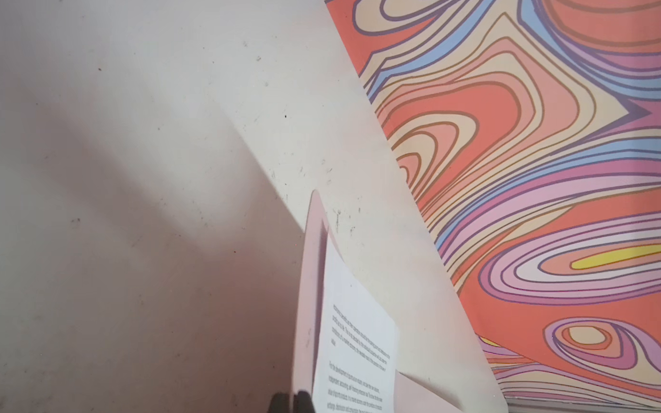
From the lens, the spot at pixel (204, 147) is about 17.6 centimetres away.
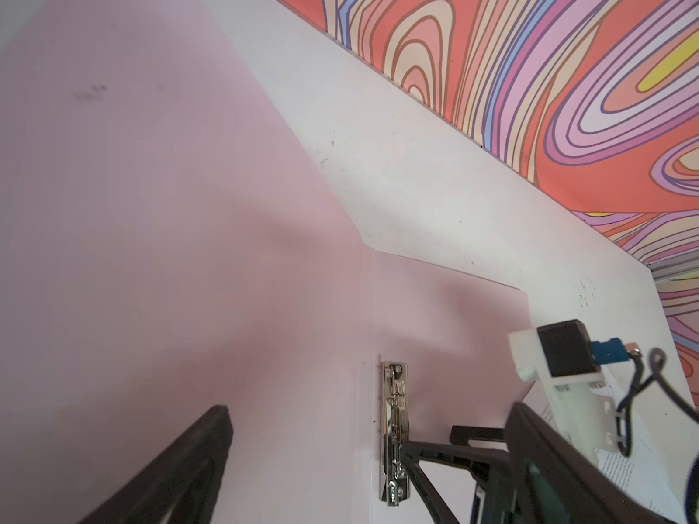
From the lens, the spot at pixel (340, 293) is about 27.4 centimetres away.
